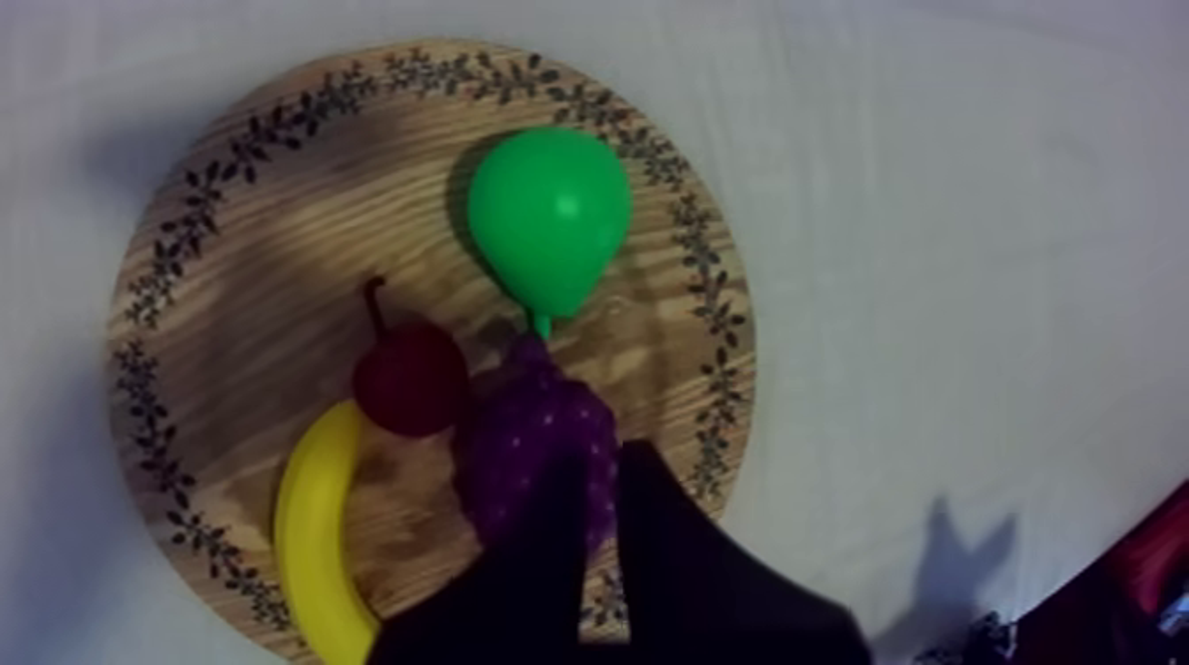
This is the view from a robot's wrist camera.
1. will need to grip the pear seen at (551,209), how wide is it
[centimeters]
7.1 centimeters
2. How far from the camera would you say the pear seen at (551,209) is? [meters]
0.275 meters
